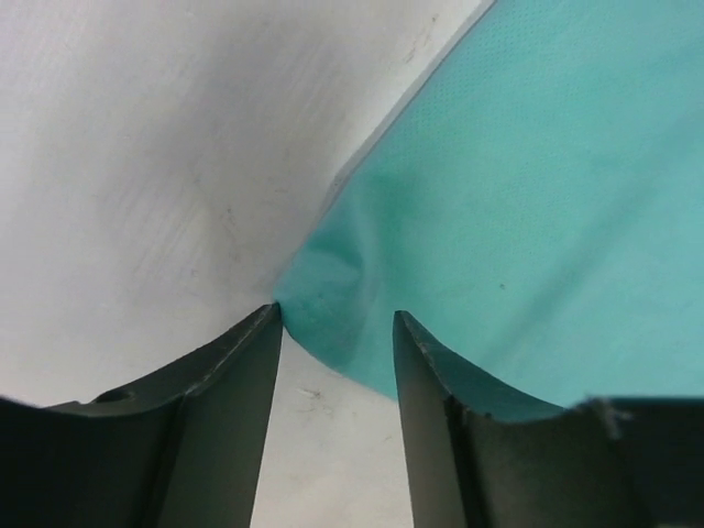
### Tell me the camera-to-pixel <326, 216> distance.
approximately 15 centimeters

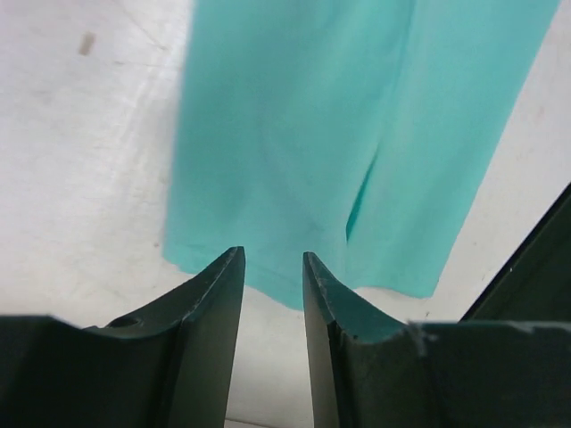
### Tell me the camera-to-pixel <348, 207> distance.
approximately 25 centimeters

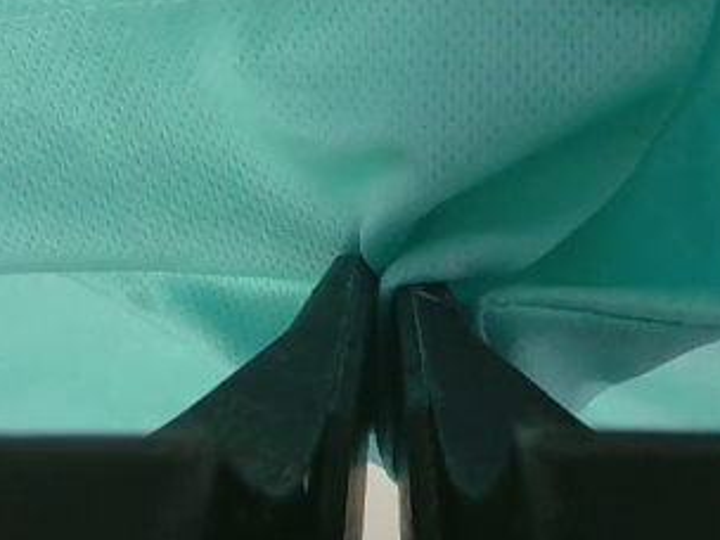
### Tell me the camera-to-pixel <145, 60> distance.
approximately 15 centimeters

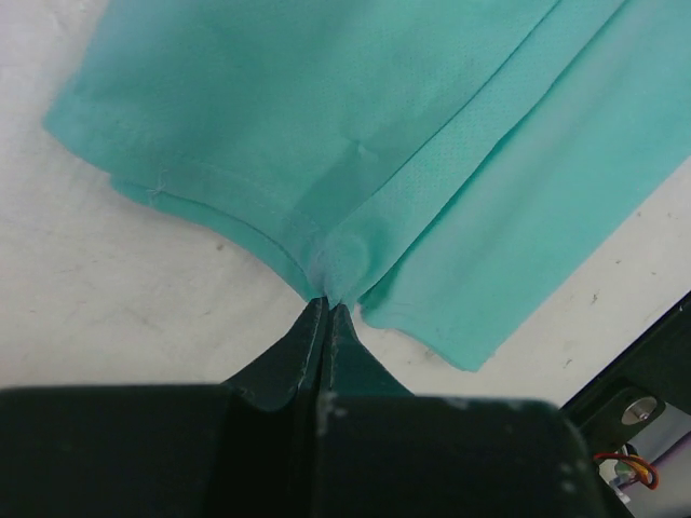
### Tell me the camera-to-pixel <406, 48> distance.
approximately 15 centimeters

